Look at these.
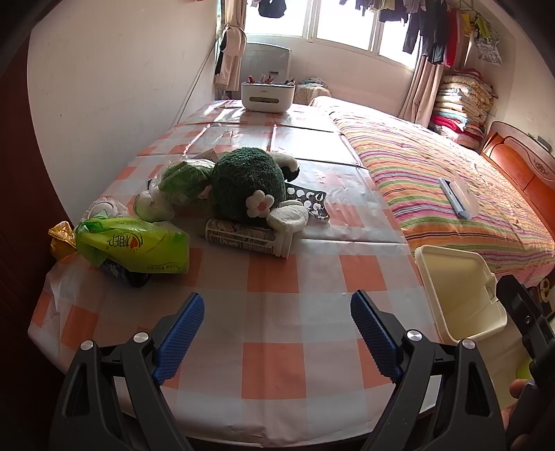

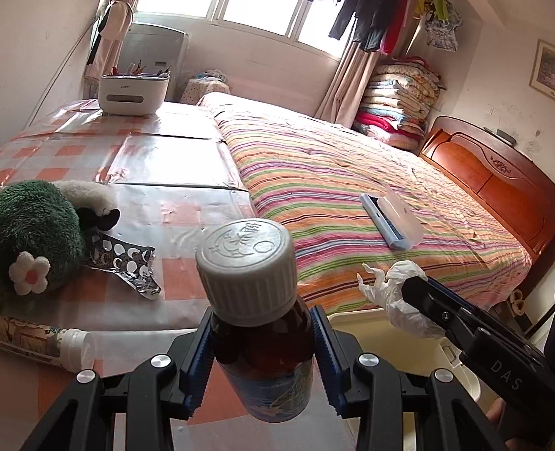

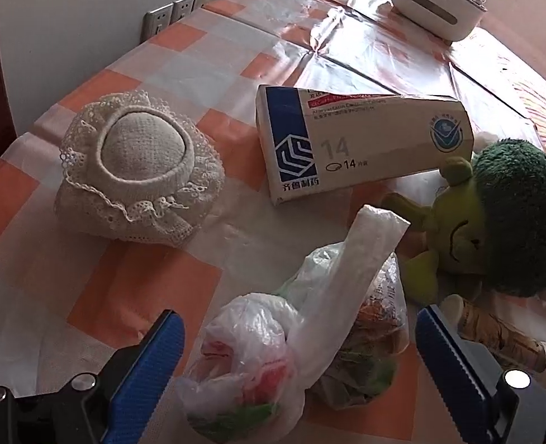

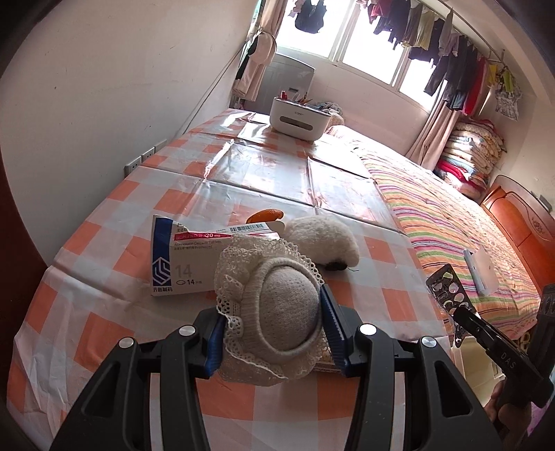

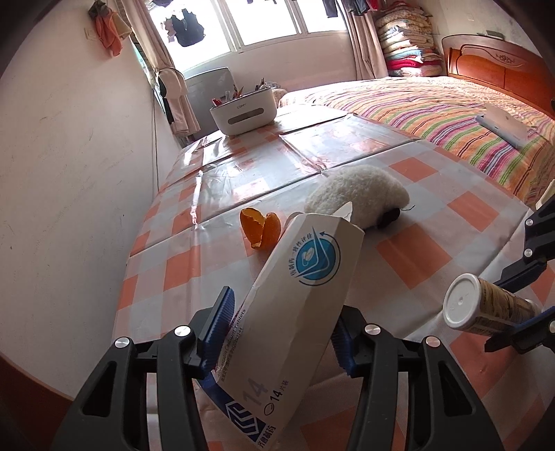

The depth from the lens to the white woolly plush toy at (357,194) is 17.1 cm.
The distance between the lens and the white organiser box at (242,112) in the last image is 55.6 cm.
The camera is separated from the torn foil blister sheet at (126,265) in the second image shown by 20.9 cm.
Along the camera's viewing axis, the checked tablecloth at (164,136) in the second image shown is 53.0 cm out.
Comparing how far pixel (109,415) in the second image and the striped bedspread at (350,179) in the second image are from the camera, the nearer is pixel (109,415) in the second image.
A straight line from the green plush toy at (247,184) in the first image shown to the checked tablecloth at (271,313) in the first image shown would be 13.5 cm long.
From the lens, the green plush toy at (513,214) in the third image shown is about 14.5 cm away.
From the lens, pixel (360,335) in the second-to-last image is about 7.1 cm away.
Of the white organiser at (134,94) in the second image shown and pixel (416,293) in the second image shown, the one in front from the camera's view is pixel (416,293) in the second image shown.
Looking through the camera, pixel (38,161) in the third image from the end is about 16.1 cm away.
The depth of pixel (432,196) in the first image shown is 41.4 cm.
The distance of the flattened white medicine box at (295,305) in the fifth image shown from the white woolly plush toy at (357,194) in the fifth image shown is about 12.2 cm.
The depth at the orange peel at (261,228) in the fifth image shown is 20.9 cm.
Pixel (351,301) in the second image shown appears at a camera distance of 32.2 cm.
